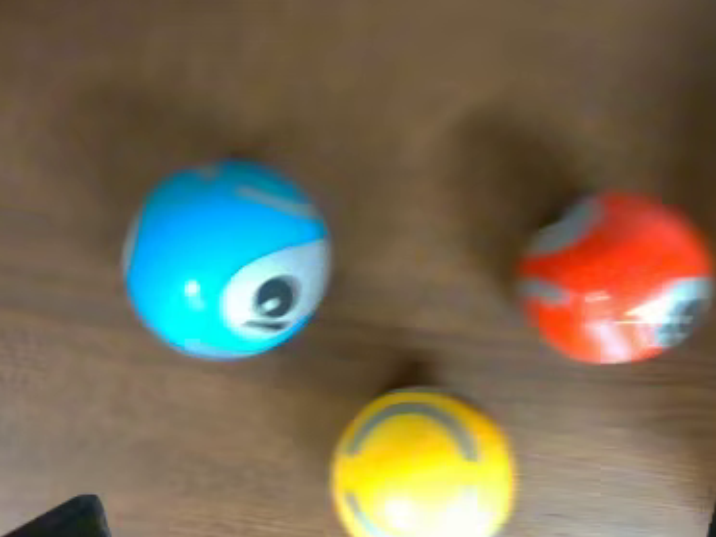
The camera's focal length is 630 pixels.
(1) Compared with panning right, does panning the camera left carry less or more chance of the blue ball located at (226, 262) blocking the middle of the view?
(A) more
(B) less
Solution: (A) more
(2) Which half of the photo, right or left, would you crop off to keep the blue ball located at (226, 262)?
(A) left
(B) right
Solution: (B) right
(3) Copying the photo's arrangement of the yellow ball located at (422, 470) and the orange ball located at (614, 268) onto a shelf, which side would the orange ball located at (614, 268) occupy, right or left?
(A) left
(B) right
Solution: (B) right
(4) Is the left half of the image free of the orange ball located at (614, 268)?
(A) yes
(B) no
Solution: (A) yes
